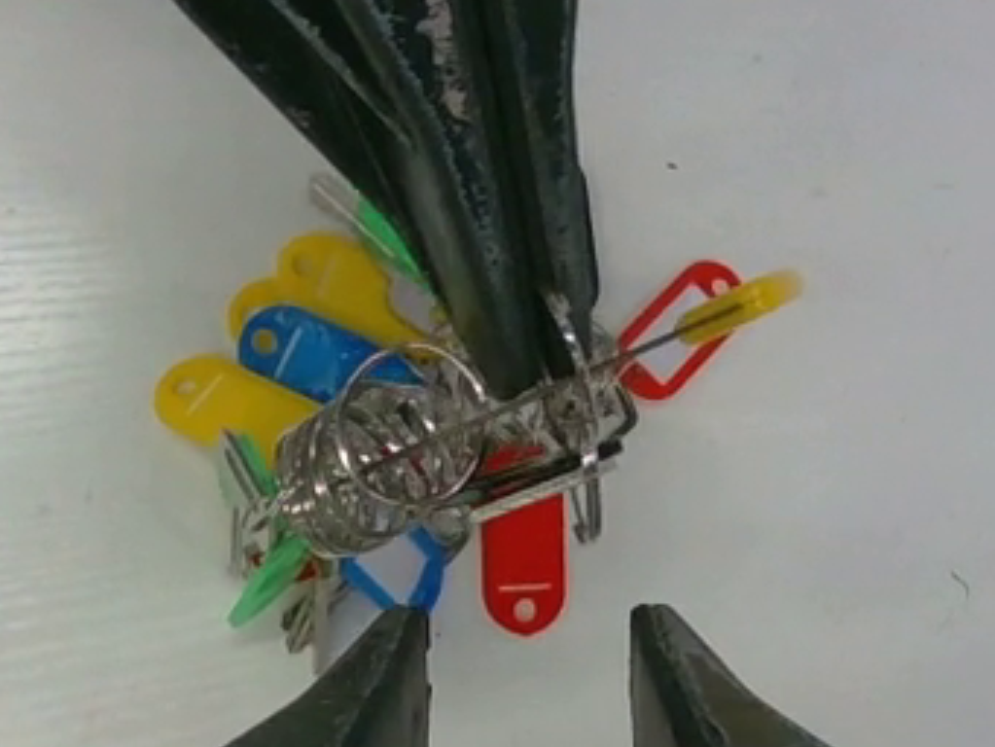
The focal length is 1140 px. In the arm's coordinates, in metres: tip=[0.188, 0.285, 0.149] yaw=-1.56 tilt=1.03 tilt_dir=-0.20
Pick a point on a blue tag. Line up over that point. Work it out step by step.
Blue tag: pixel (296, 348)
Going straight down, the gripper lands at: (350, 625)
Error right in the picture: about -0.016 m
Error up in the picture: about 0.065 m
Picture right, in the arm's axes = (cos(yaw), sin(yaw)) = (cos(-1.56), sin(-1.56)) = (0.011, -1.000)
Picture up, in the arm's axes = (-sin(yaw), cos(yaw)) = (1.000, 0.011)
Move = error right * picture right + error up * picture up = -0.016 * (0.011, -1.000) + 0.065 * (1.000, 0.011) = (0.065, 0.017) m
Target = tip + move = (0.188, 0.285) + (0.065, 0.017) = (0.253, 0.302) m
Length of the move = sqrt(0.065^2 + 0.017^2) = 0.067 m
Lined up before the move (within 0.02 m)? 0.067 >= 0.02, so no
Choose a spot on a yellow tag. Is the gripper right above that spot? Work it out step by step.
Yellow tag: pixel (211, 392)
Going straight down, the gripper lands at: (350, 625)
Error right in the picture: about -0.034 m
Error up in the picture: about 0.054 m
Picture right, in the arm's axes = (cos(yaw), sin(yaw)) = (cos(-1.56), sin(-1.56)) = (0.011, -1.000)
Picture up, in the arm's axes = (-sin(yaw), cos(yaw)) = (1.000, 0.011)
Move = error right * picture right + error up * picture up = -0.034 * (0.011, -1.000) + 0.054 * (1.000, 0.011) = (0.054, 0.035) m
Target = tip + move = (0.188, 0.285) + (0.054, 0.035) = (0.242, 0.320) m
Length of the move = sqrt(0.054^2 + 0.035^2) = 0.064 m
Lined up (within 0.02 m)? 0.064 >= 0.02, so no
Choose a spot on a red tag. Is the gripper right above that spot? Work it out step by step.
Red tag: pixel (640, 383)
Going straight down, the gripper lands at: (350, 625)
Error right in the picture: about 0.078 m
Error up in the picture: about 0.064 m
Picture right, in the arm's axes = (cos(yaw), sin(yaw)) = (cos(-1.56), sin(-1.56)) = (0.011, -1.000)
Picture up, in the arm's axes = (-sin(yaw), cos(yaw)) = (1.000, 0.011)
Move = error right * picture right + error up * picture up = 0.078 * (0.011, -1.000) + 0.064 * (1.000, 0.011) = (0.065, -0.077) m
Target = tip + move = (0.188, 0.285) + (0.065, -0.077) = (0.253, 0.208) m
Length of the move = sqrt(0.065^2 + (-0.077)^2) = 0.101 m
Lined up (within 0.02 m)? 0.101 >= 0.02, so no
